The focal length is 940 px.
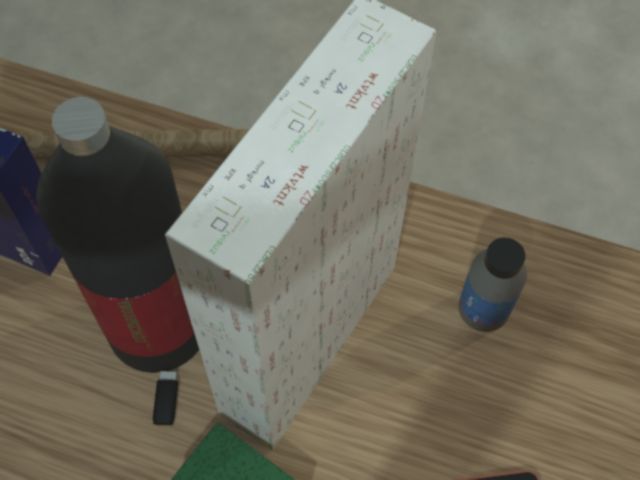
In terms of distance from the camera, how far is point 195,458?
726 millimetres

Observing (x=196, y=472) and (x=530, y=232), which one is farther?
(x=530, y=232)

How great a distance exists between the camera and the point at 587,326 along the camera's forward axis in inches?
32.15

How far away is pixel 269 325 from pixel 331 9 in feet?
4.46

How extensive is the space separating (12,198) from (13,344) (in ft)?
0.49

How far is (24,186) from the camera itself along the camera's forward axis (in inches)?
28.83

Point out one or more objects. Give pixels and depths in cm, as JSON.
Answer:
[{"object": "plug", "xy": [165, 399], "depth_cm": 77.5}, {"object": "bottle", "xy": [118, 235], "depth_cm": 58.5}]

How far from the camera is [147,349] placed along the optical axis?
745mm

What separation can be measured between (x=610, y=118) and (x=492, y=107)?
213 millimetres

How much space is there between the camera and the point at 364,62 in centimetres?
54.0

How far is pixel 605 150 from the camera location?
167.5cm

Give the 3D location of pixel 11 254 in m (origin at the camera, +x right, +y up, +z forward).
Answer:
(-0.271, -0.013, 0.828)

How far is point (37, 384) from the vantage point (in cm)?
78.9

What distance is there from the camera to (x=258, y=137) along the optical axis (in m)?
0.52

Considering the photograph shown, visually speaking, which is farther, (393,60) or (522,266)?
(522,266)

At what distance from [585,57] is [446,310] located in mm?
1101

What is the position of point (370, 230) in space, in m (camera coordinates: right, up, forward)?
(0.036, 0.007, 0.670)

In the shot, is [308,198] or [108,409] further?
[108,409]
